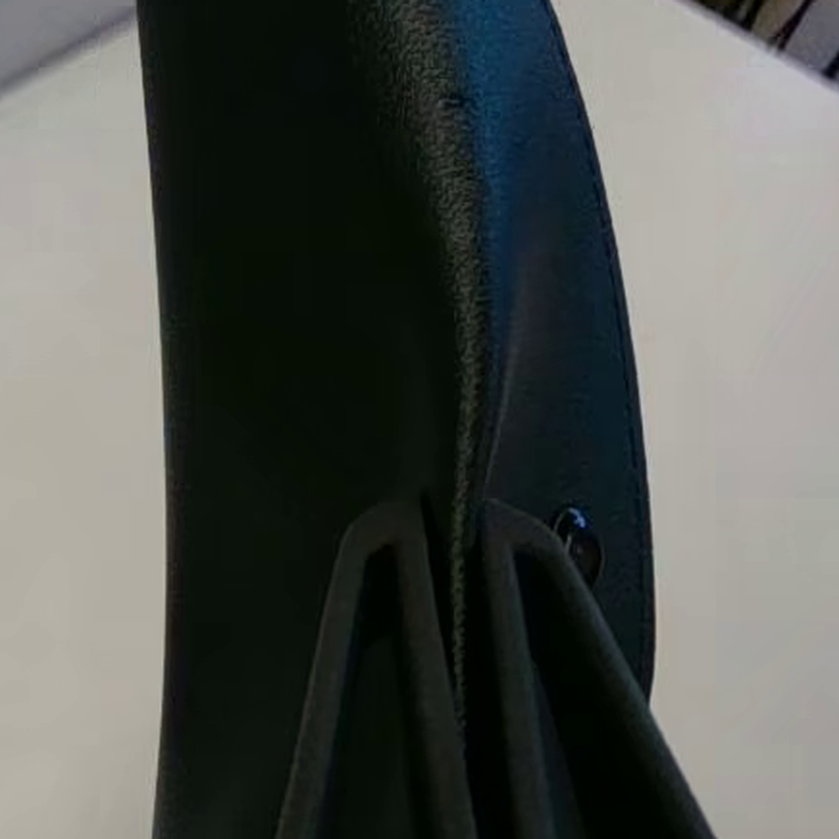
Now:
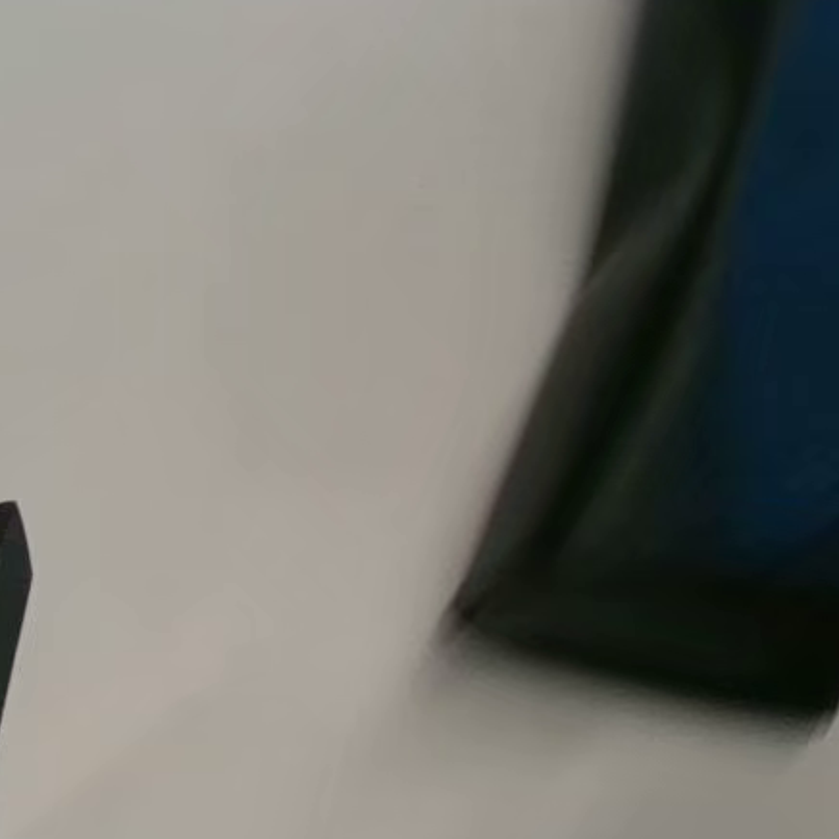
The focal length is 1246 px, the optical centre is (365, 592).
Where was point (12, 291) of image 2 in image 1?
out of view
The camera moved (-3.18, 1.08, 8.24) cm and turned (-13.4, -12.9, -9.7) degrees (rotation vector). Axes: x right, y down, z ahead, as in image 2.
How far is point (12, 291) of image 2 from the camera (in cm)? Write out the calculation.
In image 1: out of view, so can't triangulate
Depth by eye ≈ 23.9 cm
